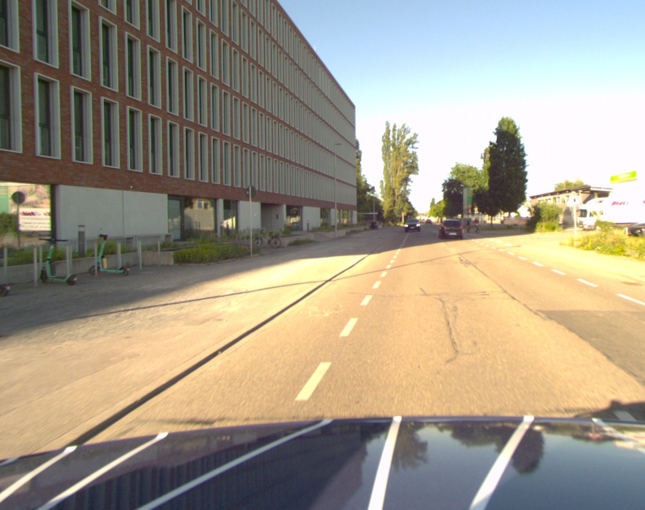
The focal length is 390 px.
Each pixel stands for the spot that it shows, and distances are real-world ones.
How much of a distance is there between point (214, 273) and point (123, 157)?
9106mm

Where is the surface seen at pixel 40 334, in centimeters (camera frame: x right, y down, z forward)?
(-429, 120, 727)

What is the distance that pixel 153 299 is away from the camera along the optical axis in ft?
32.5

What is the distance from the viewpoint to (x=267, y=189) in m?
33.4

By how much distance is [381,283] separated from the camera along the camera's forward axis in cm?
1058

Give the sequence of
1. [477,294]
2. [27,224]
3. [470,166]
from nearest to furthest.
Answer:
[477,294], [27,224], [470,166]

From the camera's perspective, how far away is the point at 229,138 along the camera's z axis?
27.7m

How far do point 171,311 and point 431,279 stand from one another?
7200 millimetres

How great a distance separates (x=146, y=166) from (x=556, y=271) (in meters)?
19.1

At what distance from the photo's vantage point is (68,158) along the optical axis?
16845mm

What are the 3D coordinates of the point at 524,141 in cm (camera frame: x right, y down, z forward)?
(2603, -1455, 4523)

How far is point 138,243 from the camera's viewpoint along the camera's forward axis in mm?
20285

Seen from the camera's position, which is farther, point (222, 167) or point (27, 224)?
point (222, 167)

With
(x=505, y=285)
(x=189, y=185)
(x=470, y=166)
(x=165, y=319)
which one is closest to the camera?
(x=165, y=319)

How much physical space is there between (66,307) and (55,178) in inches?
365

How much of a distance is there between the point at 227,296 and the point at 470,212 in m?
68.8

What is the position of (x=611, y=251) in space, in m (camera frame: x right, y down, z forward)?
(11.42, -0.05, 13.53)

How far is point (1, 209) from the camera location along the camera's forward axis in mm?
17671

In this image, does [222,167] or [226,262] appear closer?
[226,262]

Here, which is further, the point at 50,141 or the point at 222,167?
the point at 222,167

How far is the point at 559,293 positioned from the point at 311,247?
60.4ft

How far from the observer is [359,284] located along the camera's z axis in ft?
35.8

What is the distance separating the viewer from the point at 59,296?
10694 millimetres
